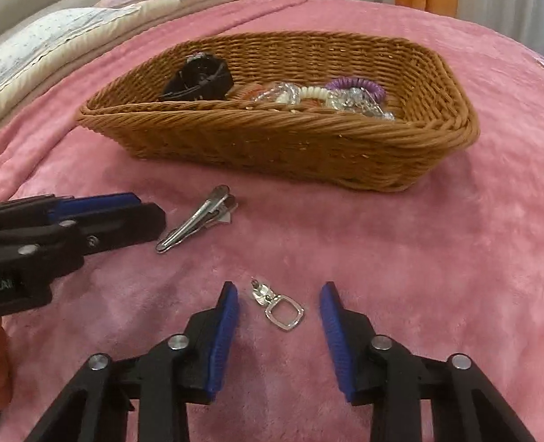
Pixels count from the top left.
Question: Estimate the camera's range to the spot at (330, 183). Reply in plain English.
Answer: From the look of it, the spot at (330, 183) is 16.5 centimetres from the camera.

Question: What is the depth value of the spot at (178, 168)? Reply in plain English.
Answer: The spot at (178, 168) lies at roughly 19.6 centimetres from the camera.

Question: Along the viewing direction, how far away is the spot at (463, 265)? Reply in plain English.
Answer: The distance from the camera to the spot at (463, 265) is 11.8 centimetres.

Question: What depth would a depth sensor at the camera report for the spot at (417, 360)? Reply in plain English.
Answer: The distance between the camera and the spot at (417, 360) comes out to 6.7 centimetres.

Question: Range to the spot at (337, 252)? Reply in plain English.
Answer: The spot at (337, 252) is at a depth of 13.5 centimetres.

